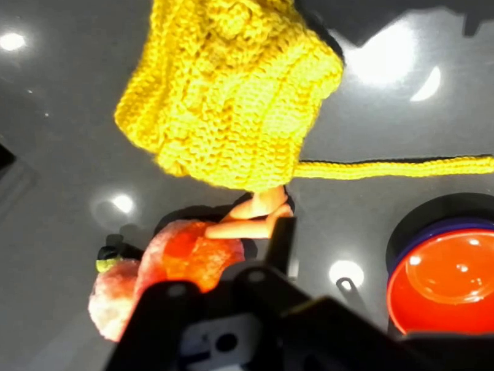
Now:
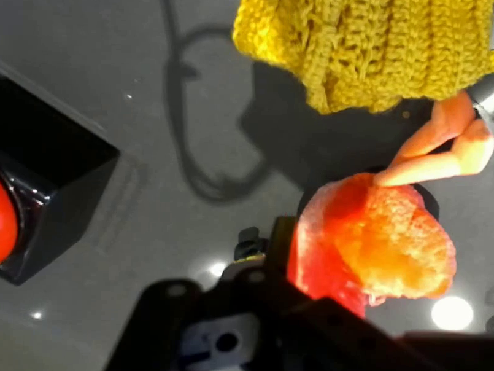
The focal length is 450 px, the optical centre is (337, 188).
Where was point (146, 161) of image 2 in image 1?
[37, 170]
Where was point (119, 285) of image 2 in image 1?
[1, 253]
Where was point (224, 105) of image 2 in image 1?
[107, 147]
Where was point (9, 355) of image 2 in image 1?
out of view
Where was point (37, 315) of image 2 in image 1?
out of view
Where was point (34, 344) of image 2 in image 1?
out of view
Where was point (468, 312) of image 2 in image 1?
hidden
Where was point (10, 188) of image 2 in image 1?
out of view
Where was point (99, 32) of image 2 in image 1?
[10, 70]
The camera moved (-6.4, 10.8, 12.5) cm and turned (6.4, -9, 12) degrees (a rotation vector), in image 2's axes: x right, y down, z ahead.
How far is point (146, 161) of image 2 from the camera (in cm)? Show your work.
Same point in image 1: (37, 170)
Lens distortion: small
Without the rotation = (37, 170) rotated by (-6.4, 9, -12) degrees = (135, 271)
Parallax in y = 271 - 161 = 110 px
Pixels from centre = 271 - 188 = 83 px
Depth = (focal length * move down - pixels from centre * move ahead) / parallax = (450 * 10.8 - 83 * 12.5) / 110 = (4860 - 1037.5) / 110 = 3822.5 / 110 = 34.8 cm
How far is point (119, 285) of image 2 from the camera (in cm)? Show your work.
Same point in image 1: (1, 253)
Lens distortion: small
Without the rotation = (1, 253) rotated by (-6.4, 9, -12) degrees = (116, 354)
Parallax in y = 354 - 285 = 69 px
Pixels from centre = 354 - 188 = 166 px
Depth = (focal length * move down - pixels from centre * move ahead) / parallax = (450 * 10.8 - 166 * 12.5) / 69 = (4860 - 2075) / 69 = 2785 / 69 = 40.4 cm
